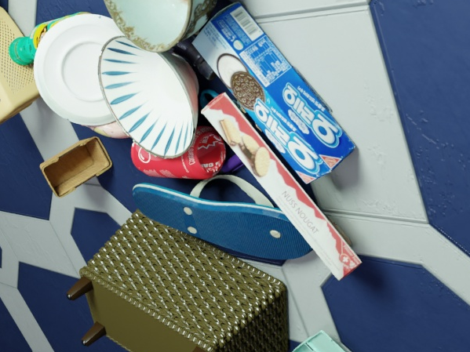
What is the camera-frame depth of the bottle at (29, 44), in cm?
110.3
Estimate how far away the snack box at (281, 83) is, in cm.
85.7
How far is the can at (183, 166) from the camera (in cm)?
103.6
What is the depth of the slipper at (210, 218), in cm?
105.0
